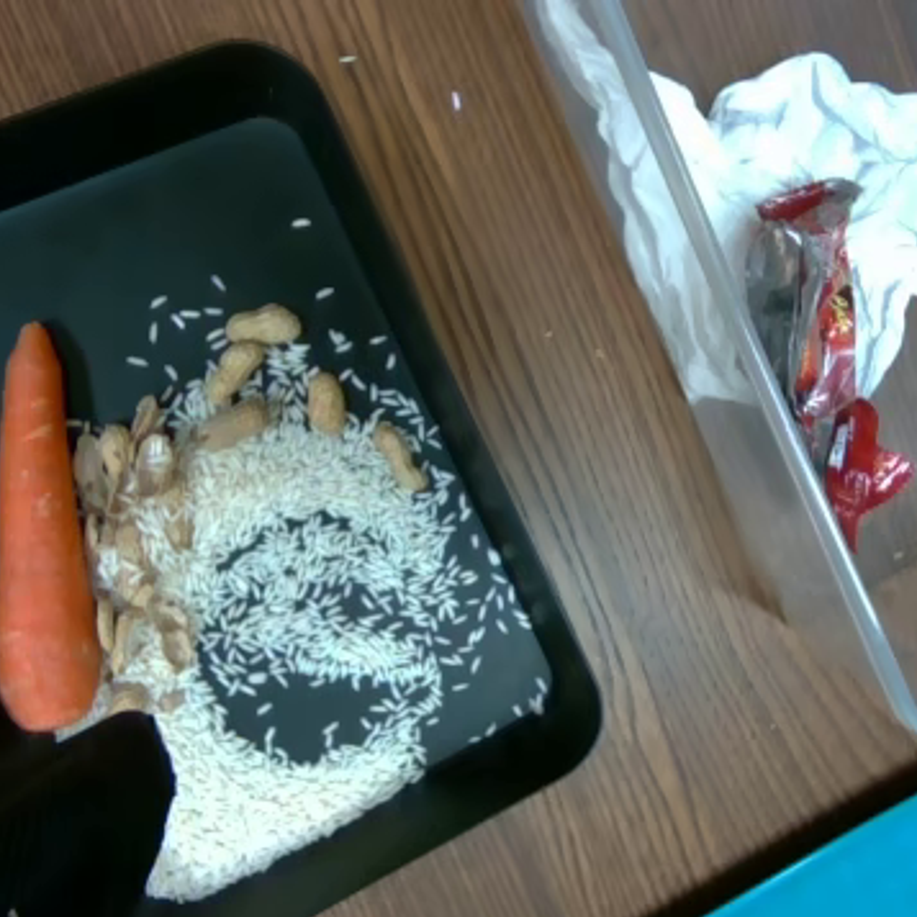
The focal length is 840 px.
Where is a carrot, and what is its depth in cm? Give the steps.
Pixel: (47, 656)
Endpoints: (46, 335), (46, 730)
Apparent span = 730 - 335 = 395 px
True span ≈ 13.2 cm
Depth = focal length * true span / apparent span = 840 * 13.2 / 395 = 28.1 cm
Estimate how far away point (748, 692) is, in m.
0.359
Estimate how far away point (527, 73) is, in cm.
32.1
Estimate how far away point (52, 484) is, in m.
0.272
